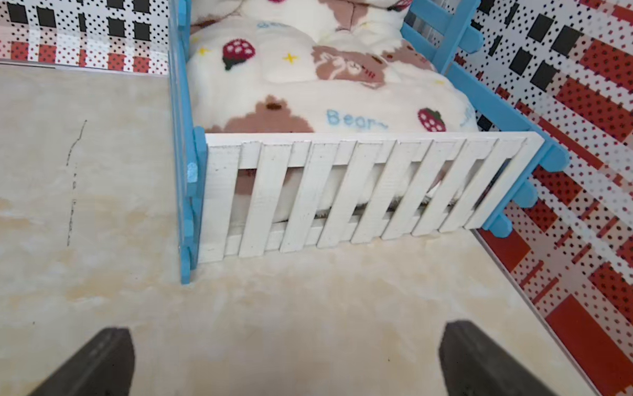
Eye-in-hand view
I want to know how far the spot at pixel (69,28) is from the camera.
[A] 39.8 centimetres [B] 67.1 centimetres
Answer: A
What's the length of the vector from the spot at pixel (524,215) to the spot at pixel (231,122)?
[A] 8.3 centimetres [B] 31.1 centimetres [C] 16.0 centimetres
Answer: B
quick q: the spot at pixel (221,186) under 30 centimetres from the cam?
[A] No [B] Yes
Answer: B
